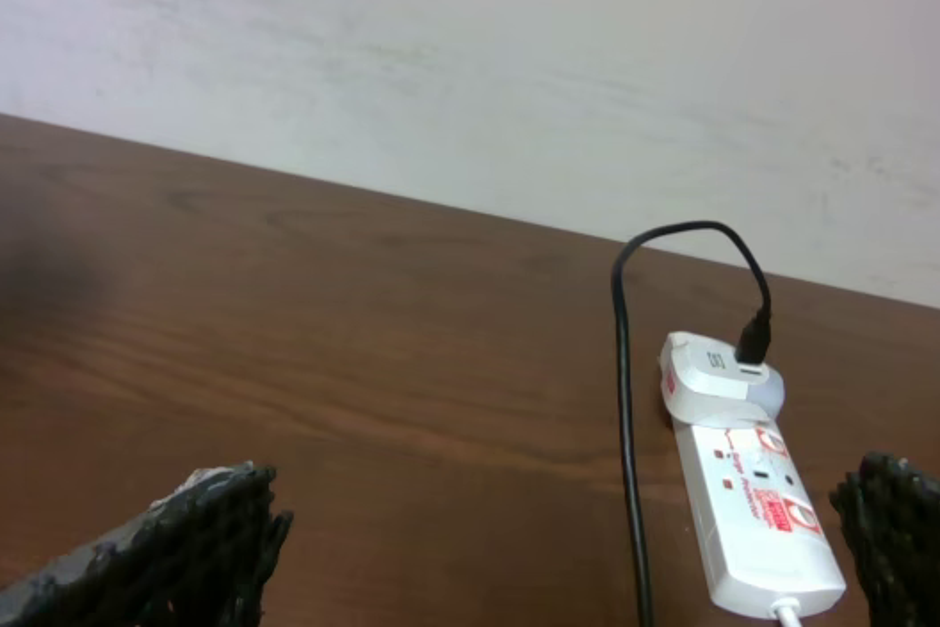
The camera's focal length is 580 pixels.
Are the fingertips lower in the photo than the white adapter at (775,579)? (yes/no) no
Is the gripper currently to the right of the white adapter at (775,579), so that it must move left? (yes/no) no
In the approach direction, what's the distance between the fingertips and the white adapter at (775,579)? 11.5 centimetres
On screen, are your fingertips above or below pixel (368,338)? below
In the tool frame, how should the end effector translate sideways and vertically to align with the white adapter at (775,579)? right: 10.4 centimetres, down: 15.2 centimetres
